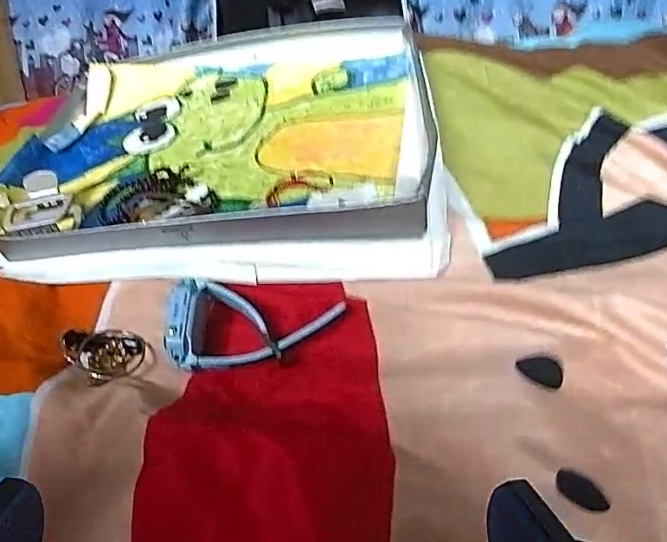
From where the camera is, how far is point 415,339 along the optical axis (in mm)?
305

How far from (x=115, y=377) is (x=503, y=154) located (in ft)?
1.074

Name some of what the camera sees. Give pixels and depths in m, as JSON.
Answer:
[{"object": "pale blue watch", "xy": [228, 328], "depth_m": 0.335}]

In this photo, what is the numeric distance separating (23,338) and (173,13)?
1.044 meters

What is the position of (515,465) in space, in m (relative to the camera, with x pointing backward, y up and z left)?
(-0.219, -0.085, -0.084)

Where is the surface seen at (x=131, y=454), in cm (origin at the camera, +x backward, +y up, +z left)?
(-22.9, -8.6, 9.5)

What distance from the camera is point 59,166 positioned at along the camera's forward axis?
46.1 centimetres

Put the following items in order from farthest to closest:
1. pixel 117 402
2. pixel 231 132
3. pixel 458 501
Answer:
1. pixel 231 132
2. pixel 117 402
3. pixel 458 501

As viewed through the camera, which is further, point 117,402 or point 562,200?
point 562,200

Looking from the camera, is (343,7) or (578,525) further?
(343,7)

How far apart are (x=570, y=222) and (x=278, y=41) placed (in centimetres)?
32.4

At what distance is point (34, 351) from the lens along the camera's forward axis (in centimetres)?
31.1

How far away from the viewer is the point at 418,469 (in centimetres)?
23.3

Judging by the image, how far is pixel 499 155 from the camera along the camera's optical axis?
0.402 meters

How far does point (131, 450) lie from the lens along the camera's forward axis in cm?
23.1

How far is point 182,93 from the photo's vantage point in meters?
0.503

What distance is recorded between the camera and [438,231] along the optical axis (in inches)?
14.46

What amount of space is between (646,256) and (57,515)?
407 mm
